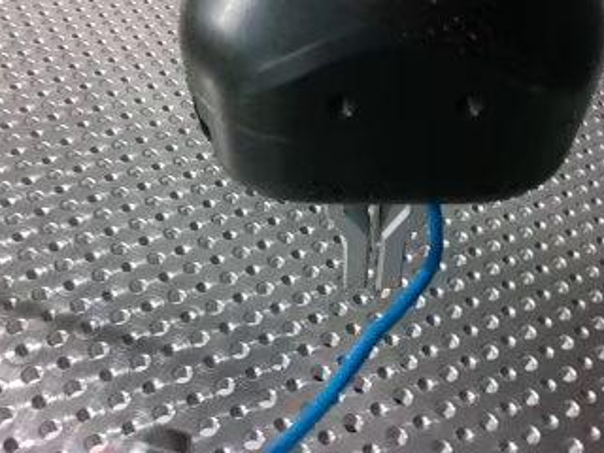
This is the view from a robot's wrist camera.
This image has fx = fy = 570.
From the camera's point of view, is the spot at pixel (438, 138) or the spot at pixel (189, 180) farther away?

The more distant is the spot at pixel (189, 180).

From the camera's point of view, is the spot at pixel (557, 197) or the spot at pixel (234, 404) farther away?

The more distant is the spot at pixel (557, 197).

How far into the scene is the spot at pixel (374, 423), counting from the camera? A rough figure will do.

Looks like 255 mm.

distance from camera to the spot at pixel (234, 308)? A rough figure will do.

Looks like 291 mm.

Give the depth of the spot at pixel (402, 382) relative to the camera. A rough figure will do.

Depth: 272 mm.

